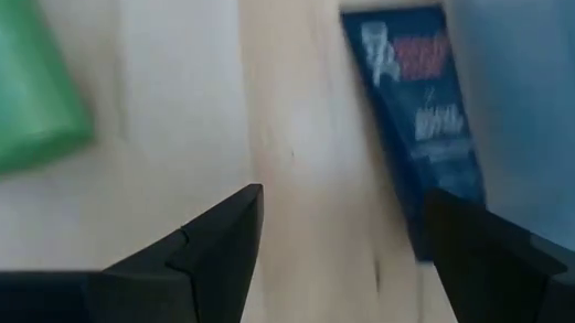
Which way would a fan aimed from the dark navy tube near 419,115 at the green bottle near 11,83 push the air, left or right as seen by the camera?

left

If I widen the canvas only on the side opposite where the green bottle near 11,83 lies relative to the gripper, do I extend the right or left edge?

right

